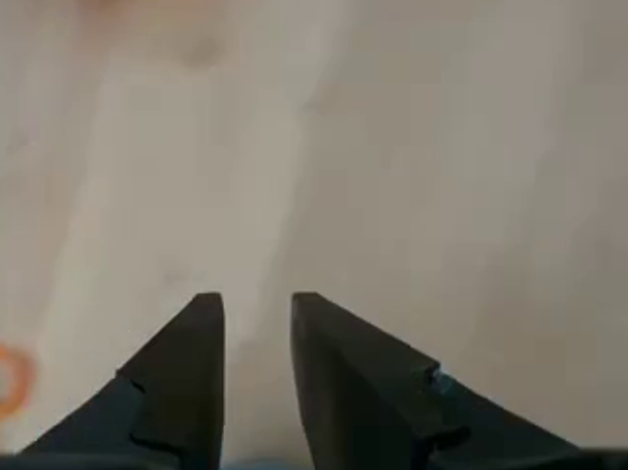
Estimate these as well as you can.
Say the depth of point <430, 222>. Use m. Digits only. Answer: 0.226
Under 0.11 m from the camera, point <220, 28>? Answer: no
Along the viewing direction, how far away is point <424, 432>, in m? Digits only. Answer: 0.064
Can you tell if point <520, 230> is more than 0.4 m away from the camera? Answer: no
Could you estimate how far point <339, 150> is from the camera, in m? Digits only. Answer: 0.235
What's the range from the camera to point <174, 47>, in m? Digits only. Answer: 0.252
Tell me the distance from the viewpoint to point <195, 68>. Use m. Digits only. Answer: 0.250
Estimate the distance that separates point <220, 28> and point <174, 47>. Use m. Digits only. Answer: 0.021
